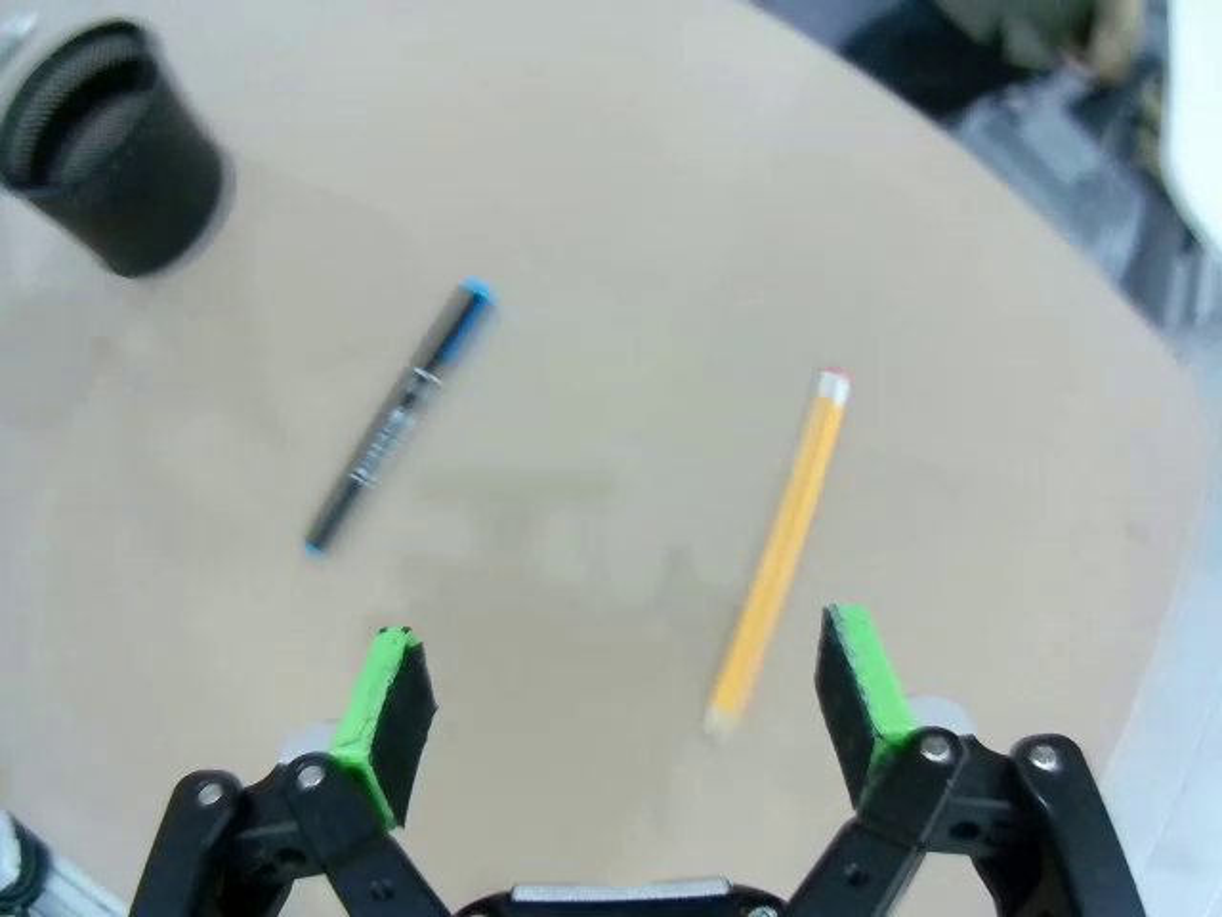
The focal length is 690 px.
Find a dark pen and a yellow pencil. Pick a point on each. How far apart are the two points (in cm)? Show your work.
Dark pen: pixel (398, 423), depth: about 27.8 cm
Yellow pencil: pixel (779, 553), depth: about 30.6 cm
Gap across the image: about 17.4 cm
Depth gap = 30.6 - 27.8 = 2.8 cm
Straight-line distance = sqrt(gap across the image^2 + depth gap^2) = sqrt(17.4^2 + 2.8^2) = 17.6 cm
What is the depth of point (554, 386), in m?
0.29
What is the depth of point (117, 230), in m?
0.22
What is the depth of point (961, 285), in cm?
33.6
